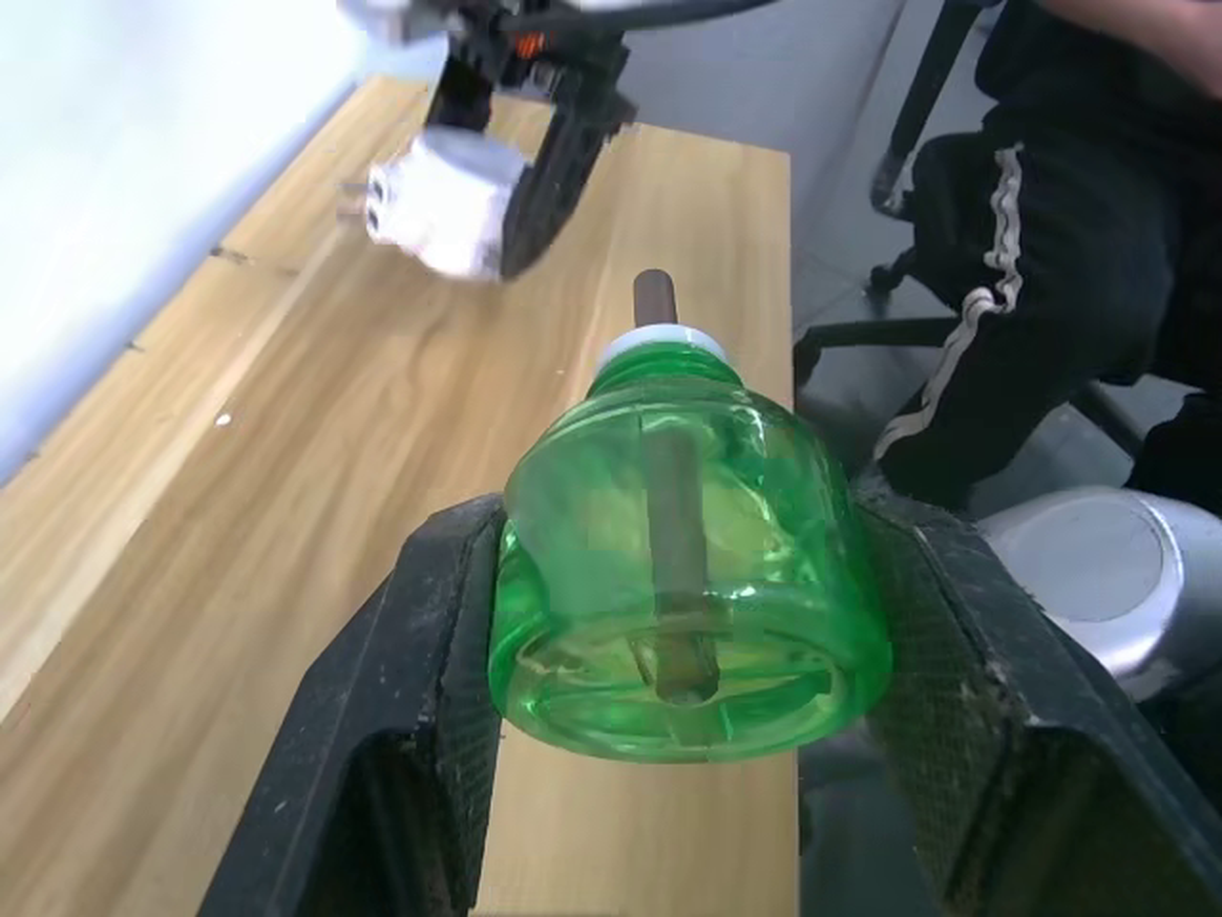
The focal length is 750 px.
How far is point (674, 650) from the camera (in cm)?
7.3
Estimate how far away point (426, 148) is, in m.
0.289
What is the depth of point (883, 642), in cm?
7.7
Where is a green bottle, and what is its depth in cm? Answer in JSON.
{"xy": [690, 616], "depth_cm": 6.9}
